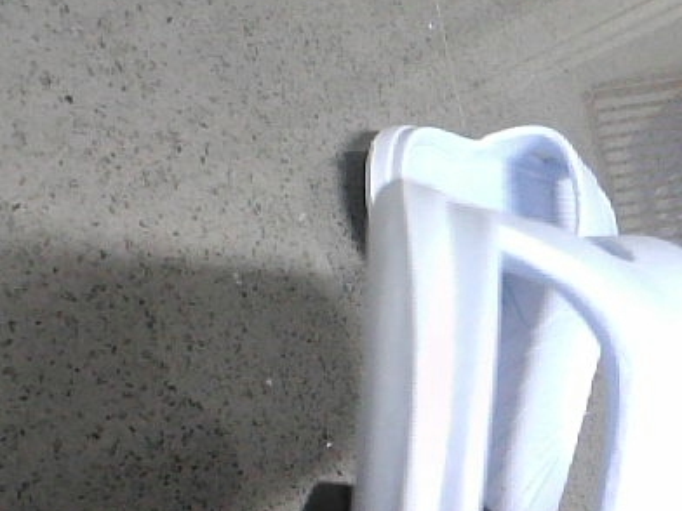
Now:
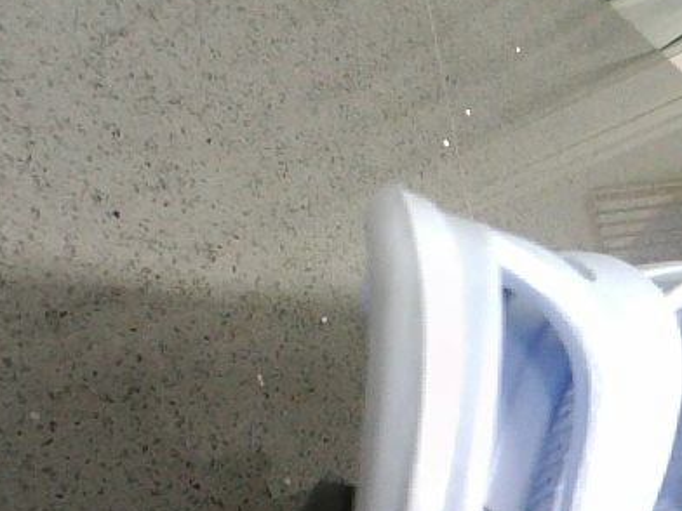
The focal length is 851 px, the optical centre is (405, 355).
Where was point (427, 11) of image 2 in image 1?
out of view
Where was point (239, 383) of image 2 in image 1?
[213, 281]
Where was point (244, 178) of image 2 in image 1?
[210, 61]
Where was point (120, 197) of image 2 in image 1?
[73, 80]
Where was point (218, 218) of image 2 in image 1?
[183, 105]
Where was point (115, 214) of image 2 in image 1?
[68, 99]
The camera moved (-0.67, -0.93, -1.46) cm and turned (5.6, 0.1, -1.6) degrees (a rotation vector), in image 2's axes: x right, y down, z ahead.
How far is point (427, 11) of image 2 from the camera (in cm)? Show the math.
Same point in image 1: out of view, so can't triangulate
Depth ≈ 55.5 cm
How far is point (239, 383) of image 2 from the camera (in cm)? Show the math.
Same point in image 1: (213, 281)
Lens distortion: small
Without the rotation = (213, 281) rotated by (-5.6, -0.1, 1.6) degrees = (213, 359)
Shift in x = 213 - 239 = -26 px
Pixels from centre = 213 - 405 = -192 px
Depth = (focal length * move right - pixels from centre * move ahead) / shift = (851 * (-0.67) - (-192) * (-1.46)) / (-26) = (-570.17 - 280.32) / (-26) = -850.49 / (-26) = 32.7 cm
